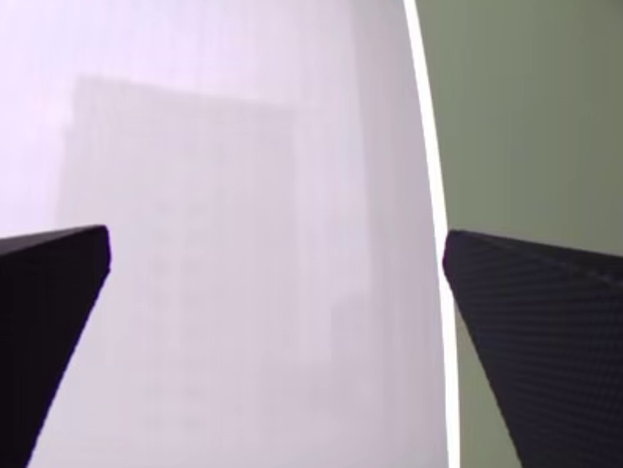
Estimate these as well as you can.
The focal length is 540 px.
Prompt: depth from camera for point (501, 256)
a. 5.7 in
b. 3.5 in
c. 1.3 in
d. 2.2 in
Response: b. 3.5 in

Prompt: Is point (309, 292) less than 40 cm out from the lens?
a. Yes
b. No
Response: b. No

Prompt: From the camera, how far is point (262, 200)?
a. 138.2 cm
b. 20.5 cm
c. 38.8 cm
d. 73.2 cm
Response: d. 73.2 cm

